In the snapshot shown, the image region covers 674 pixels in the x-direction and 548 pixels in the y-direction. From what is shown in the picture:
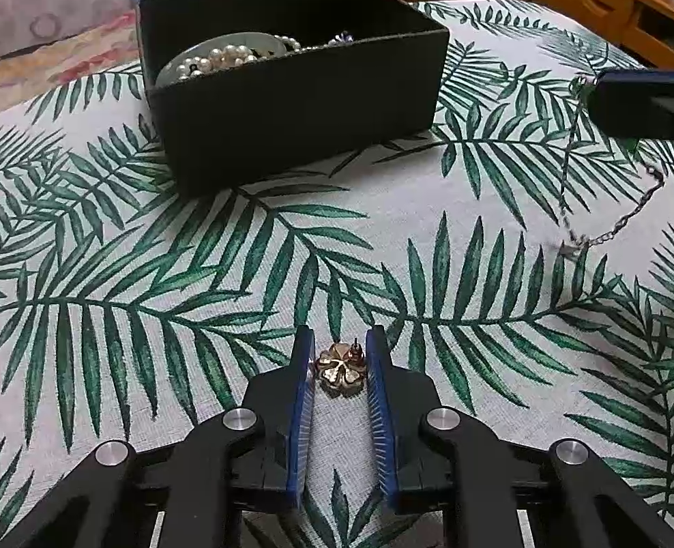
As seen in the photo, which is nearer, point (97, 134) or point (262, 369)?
point (262, 369)

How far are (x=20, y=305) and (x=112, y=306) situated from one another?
0.048 meters

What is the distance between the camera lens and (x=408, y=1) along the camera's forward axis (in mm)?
1619

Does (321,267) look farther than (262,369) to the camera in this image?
Yes

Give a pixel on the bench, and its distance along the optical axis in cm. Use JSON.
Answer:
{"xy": [82, 317], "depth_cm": 13.7}

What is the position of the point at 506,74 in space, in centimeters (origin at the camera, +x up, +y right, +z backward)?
(13.3, 11.5, -24.4)

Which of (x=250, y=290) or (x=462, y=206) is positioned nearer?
(x=250, y=290)

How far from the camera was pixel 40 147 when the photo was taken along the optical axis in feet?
0.643

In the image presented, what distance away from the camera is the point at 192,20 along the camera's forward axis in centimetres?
20.7

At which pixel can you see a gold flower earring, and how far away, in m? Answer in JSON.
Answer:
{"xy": [340, 371], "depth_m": 0.128}

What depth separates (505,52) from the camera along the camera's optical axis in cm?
26.5

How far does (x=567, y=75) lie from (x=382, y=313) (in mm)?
247

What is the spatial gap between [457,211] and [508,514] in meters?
0.135

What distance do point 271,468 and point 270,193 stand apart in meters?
0.126

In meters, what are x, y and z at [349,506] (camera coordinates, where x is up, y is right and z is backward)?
(-0.067, 0.003, -0.107)

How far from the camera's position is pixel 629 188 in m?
0.184

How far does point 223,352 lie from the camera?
13.4 cm

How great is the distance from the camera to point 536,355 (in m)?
0.134

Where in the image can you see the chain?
(623, 222)

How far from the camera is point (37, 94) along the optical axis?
0.794m
